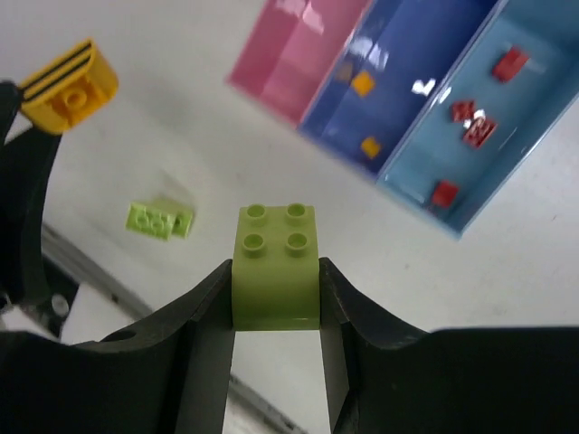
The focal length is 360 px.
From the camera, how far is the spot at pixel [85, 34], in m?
0.409 m.
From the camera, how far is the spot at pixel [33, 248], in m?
0.231 m.
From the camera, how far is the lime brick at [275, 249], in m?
0.135 m.
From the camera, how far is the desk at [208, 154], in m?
0.391 m.
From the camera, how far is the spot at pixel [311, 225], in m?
0.144 m.
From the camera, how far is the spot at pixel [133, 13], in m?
0.385 m.
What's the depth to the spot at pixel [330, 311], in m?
0.093 m.
